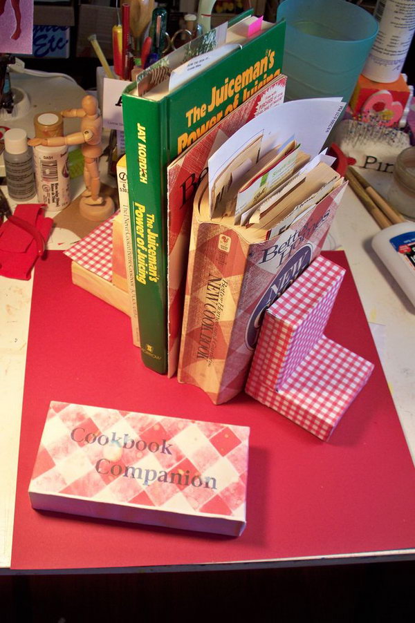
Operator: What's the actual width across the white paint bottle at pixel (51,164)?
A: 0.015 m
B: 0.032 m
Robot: B
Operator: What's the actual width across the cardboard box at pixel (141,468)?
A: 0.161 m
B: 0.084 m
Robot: B
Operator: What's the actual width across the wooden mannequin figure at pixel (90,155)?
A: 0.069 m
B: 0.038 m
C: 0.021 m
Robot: A
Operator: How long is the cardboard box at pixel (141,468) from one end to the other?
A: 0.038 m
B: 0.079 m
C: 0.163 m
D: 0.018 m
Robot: C
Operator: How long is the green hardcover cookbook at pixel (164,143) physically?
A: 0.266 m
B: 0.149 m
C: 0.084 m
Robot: A
